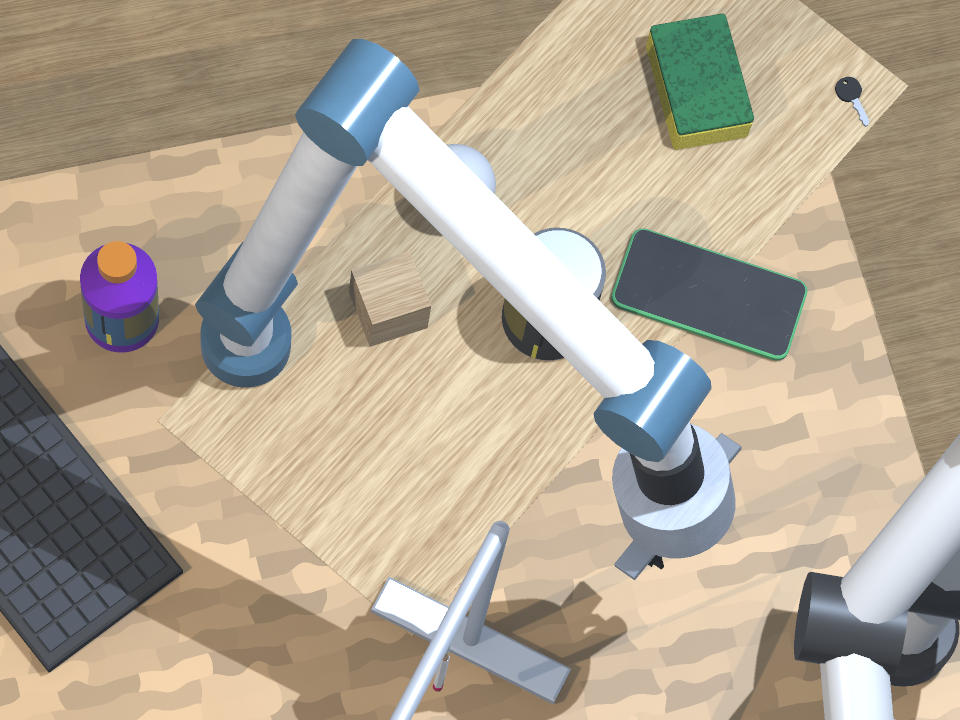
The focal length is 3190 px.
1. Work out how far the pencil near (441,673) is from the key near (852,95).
2.2 ft
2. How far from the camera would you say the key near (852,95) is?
8.8 ft
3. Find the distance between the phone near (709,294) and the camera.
8.6 ft
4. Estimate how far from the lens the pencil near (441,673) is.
7.7 ft
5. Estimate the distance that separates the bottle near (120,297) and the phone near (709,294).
1.6 ft
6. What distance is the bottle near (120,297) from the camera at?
8.1 ft
